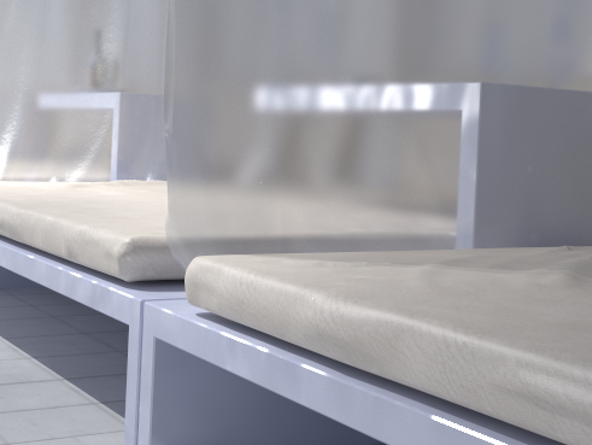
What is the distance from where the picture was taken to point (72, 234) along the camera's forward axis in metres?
2.30

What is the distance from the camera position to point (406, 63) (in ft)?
7.20

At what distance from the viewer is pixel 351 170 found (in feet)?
7.06

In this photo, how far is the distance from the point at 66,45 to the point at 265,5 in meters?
2.24

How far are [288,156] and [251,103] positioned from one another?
128 millimetres

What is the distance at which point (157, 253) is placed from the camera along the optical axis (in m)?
2.09

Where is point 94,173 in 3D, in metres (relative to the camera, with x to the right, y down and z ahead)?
(-0.77, -0.19, 4.16)

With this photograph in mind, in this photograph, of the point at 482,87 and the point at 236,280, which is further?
the point at 482,87

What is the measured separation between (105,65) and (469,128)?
2192 millimetres

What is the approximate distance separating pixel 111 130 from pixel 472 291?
9.50ft

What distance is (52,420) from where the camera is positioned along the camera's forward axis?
7.42 ft

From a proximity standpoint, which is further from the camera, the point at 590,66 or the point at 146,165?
the point at 146,165

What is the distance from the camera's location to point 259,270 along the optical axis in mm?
1655

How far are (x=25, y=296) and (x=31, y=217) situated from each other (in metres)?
1.33

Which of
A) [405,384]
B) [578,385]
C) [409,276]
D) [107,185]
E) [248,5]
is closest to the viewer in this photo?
[578,385]

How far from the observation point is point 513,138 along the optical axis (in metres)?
2.33

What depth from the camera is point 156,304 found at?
6.28 feet

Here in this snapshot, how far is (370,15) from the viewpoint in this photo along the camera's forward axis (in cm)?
212

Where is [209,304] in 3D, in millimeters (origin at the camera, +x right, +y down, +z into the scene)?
(-139, 131, 1747)

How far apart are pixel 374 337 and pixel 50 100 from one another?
300 cm

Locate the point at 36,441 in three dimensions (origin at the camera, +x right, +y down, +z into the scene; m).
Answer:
(-0.49, 0.42, 2.11)

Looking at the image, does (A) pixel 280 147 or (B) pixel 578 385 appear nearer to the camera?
(B) pixel 578 385

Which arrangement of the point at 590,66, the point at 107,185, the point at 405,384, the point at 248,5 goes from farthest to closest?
the point at 107,185 → the point at 590,66 → the point at 248,5 → the point at 405,384
